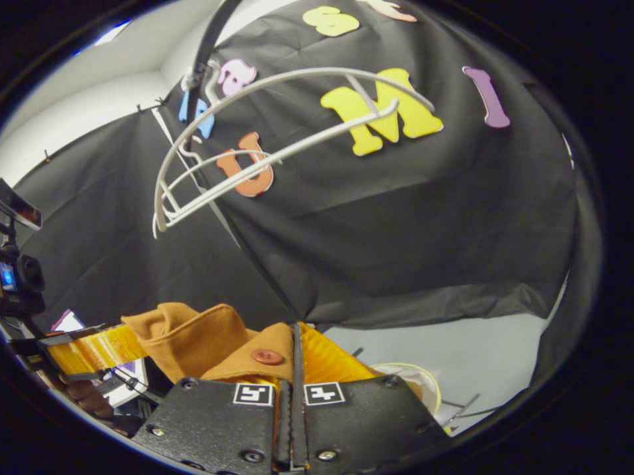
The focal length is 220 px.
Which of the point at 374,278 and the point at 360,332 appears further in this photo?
the point at 360,332

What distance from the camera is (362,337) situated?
45.55 inches

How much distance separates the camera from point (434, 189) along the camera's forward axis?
2.260 feet

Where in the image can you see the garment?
(195, 333)

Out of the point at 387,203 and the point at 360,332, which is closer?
the point at 387,203

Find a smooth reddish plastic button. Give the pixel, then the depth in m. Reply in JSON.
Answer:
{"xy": [265, 356], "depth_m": 0.082}

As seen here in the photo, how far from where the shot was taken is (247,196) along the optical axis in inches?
37.10

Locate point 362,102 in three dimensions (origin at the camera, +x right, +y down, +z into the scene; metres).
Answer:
(0.183, -0.541, 0.597)

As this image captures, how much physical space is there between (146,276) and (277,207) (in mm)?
878

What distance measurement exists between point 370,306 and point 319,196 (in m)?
0.760

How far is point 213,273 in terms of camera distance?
985 millimetres

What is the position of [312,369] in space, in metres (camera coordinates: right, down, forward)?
(0.000, 0.070, 0.081)

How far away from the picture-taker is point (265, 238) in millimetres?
1020

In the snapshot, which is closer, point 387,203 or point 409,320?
point 387,203

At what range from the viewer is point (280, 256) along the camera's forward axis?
1.048 m

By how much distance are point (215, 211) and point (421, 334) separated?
4.328ft

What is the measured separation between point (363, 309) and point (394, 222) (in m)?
0.638

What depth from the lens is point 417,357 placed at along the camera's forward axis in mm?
868

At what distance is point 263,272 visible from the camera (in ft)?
3.511
